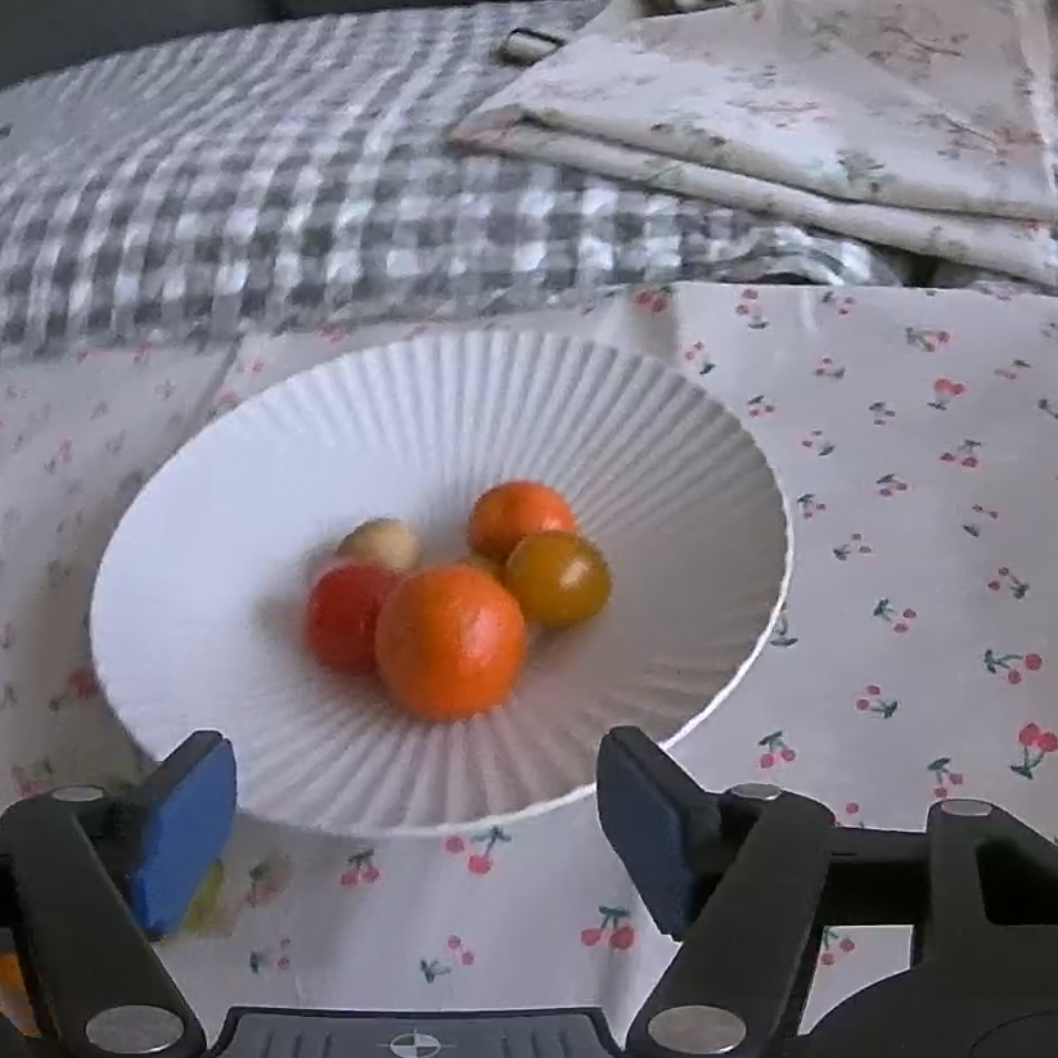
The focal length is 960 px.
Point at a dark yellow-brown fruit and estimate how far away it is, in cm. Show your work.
Location: (555, 577)
Opposite edges: (530, 534), (585, 621)
Apparent size = sqrt((585 - 530)^2 + (621 - 534)^2) = 103 px
Actual size ≈ 3.0 cm
Distance from the camera = focal length * actual size / apparent size = 960 * 3.0 / 103 = 28.0 cm
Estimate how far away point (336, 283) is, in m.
0.454
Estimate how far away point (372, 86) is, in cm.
60.4
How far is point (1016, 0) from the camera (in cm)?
40.0
